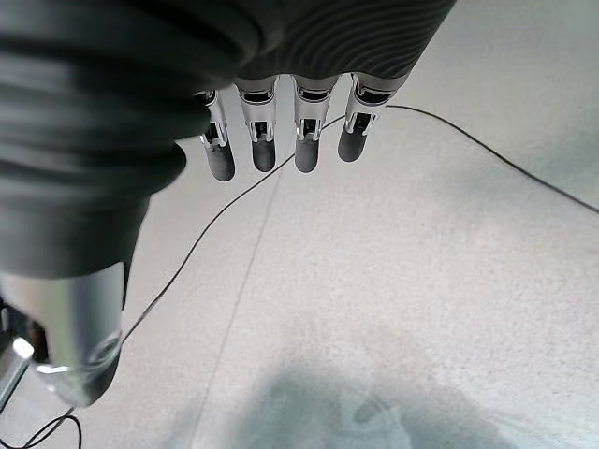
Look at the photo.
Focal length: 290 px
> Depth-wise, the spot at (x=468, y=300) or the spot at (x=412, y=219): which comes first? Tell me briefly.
It's the spot at (x=468, y=300).
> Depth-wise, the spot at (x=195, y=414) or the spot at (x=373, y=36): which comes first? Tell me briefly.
It's the spot at (x=373, y=36).
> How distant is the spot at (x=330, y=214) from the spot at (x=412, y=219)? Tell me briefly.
Somewhere around 159 millimetres.
